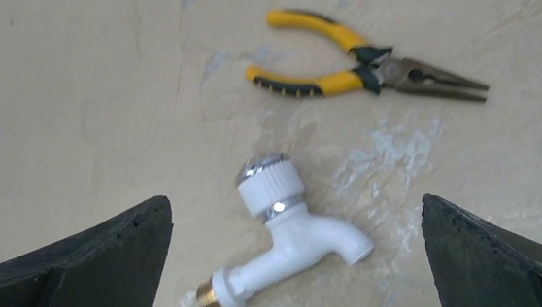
**Tell me how far into the scene point (346, 184) sits, measured from the camera. Report lengths in mm. Tell me briefly.**
Roughly 273 mm.

**What is the Euclidean distance between point (358, 159) and point (277, 269)? Report lengths in mm. Tell me briefly.**
Roughly 86 mm in a straight line.

**Find the distance between point (358, 159) and the camera. Report lengths in mm. Tell me briefly.**
I'd estimate 274 mm.

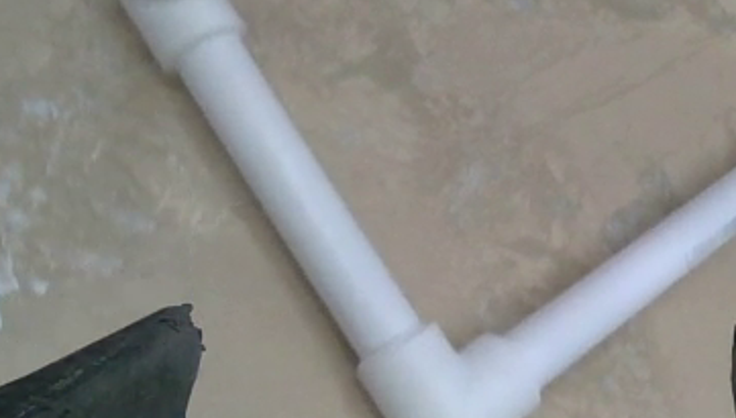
**Tell me how far into the scene point (730, 268) sits, measured from the camera. Report lengths in mm. Tell me briefly.**
Roughly 400 mm.

**What is the Euclidean distance between point (531, 88) and point (211, 190)? Report lengths in mm. Tell me briefly.**
Roughly 152 mm in a straight line.

**Find the distance between point (612, 188) and the camera. Report lengths in mm. Tell me briefly.**
I'd estimate 393 mm.

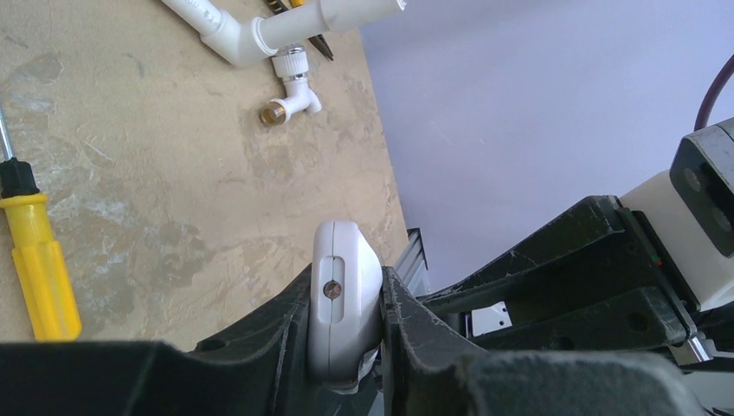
**Tell me how far into the scene point (64, 94) sits, measured from the camera. Report lengths in mm. Tell me briefly.**
Roughly 223 mm.

**What is the Euclidean distance between point (549, 122) and point (284, 225)? Report lengths in mm. Tell me briefly.**
Roughly 514 mm in a straight line.

**Find the distance between point (549, 122) and the camera. Report lengths in mm. Tell me briefly.**
I'd estimate 659 mm.

